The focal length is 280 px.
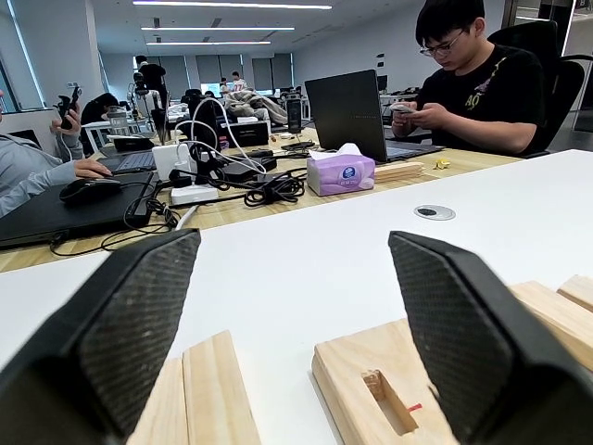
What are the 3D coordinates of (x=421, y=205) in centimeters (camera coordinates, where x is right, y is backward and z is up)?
(22.1, -49.1, 4.2)

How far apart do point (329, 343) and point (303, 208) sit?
0.36 meters

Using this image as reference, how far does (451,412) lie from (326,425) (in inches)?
5.37

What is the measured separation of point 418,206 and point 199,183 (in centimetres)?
44.8

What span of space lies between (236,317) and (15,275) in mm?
318

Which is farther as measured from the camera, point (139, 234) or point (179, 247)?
point (139, 234)

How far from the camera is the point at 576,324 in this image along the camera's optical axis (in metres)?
0.20

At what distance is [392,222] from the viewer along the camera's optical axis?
1.426ft

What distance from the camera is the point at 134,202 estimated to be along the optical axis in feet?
1.76

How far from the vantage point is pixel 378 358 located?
0.614 ft

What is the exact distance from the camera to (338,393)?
6.61 inches

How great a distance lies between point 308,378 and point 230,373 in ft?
0.18

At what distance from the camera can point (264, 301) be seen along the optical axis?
0.929 ft

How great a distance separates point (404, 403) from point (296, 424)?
0.222 ft

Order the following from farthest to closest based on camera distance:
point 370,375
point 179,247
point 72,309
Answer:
point 370,375 > point 179,247 > point 72,309

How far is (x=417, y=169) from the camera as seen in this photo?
64.8 cm

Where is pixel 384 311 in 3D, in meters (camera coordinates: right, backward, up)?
(0.084, -0.260, -0.077)

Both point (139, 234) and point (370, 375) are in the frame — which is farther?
point (139, 234)

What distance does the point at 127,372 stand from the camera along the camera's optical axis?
0.06m

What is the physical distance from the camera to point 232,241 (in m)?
0.41

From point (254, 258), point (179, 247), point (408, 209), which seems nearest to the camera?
point (179, 247)

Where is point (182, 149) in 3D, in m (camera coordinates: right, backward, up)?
(-0.252, -0.630, 0.179)

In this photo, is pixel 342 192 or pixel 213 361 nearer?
pixel 213 361
